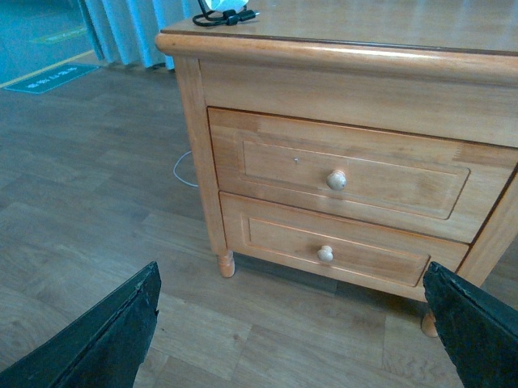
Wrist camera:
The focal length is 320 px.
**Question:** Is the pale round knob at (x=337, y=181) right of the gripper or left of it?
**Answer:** right

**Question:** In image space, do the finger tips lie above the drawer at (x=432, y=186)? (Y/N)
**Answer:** N

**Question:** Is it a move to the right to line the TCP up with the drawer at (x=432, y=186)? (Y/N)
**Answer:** Y

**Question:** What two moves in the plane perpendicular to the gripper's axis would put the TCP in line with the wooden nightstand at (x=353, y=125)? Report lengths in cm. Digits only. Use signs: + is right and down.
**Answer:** 10.3, 4.8

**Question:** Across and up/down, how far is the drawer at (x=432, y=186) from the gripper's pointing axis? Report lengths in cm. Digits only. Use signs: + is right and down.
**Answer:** 20.5, 11.6

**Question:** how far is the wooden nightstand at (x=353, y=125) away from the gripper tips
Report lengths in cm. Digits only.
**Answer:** 32.1

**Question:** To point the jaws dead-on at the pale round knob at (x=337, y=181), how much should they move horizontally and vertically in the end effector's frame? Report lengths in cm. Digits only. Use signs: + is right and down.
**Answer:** 9.2, 12.1

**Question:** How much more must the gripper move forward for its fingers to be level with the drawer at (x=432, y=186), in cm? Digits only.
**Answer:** 27.5

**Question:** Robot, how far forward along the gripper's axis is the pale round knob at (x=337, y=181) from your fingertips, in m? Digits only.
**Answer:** 0.298

